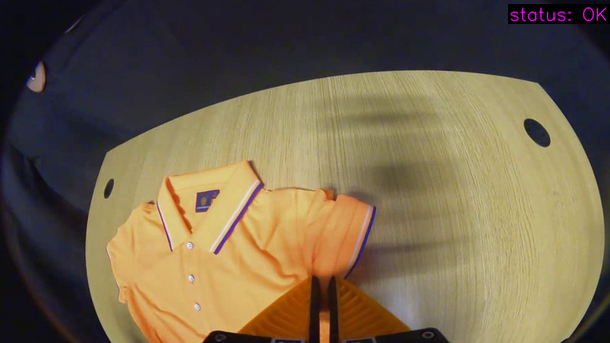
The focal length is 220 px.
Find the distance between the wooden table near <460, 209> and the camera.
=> 17.4 centimetres from the camera.
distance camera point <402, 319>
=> The depth is 14.2 centimetres.
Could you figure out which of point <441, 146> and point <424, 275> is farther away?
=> The more distant is point <441, 146>.
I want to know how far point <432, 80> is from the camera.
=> It's about 25.9 centimetres away.
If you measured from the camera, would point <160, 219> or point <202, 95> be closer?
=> Going with point <160, 219>.
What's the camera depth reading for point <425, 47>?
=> Estimated at 21.5 centimetres.
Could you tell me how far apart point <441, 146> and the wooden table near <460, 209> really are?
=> roughly 8.5 centimetres
